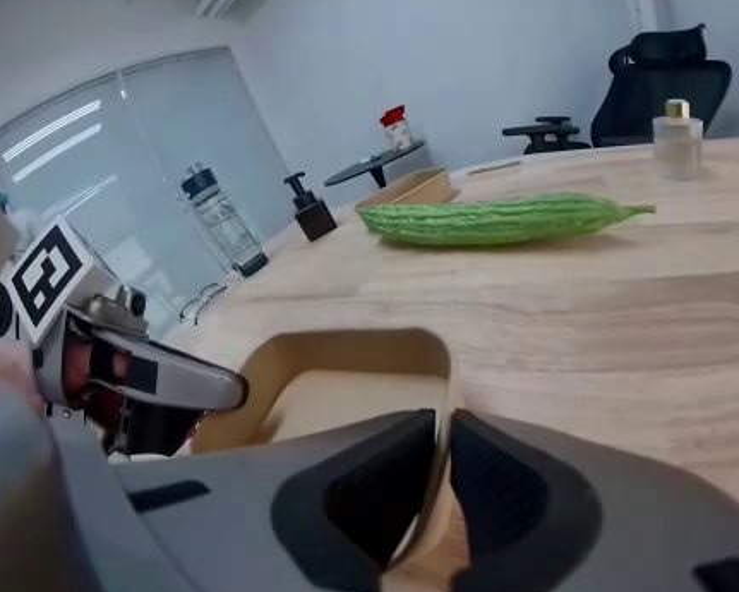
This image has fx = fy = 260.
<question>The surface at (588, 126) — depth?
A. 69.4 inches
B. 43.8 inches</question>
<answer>B.</answer>
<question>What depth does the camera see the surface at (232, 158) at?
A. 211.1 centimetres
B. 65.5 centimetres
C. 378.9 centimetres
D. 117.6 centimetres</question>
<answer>A.</answer>
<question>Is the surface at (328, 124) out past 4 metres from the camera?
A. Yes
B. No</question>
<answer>B.</answer>
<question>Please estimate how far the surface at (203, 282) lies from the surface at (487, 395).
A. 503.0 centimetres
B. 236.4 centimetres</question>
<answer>B.</answer>
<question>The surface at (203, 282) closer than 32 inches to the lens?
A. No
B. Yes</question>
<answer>A.</answer>
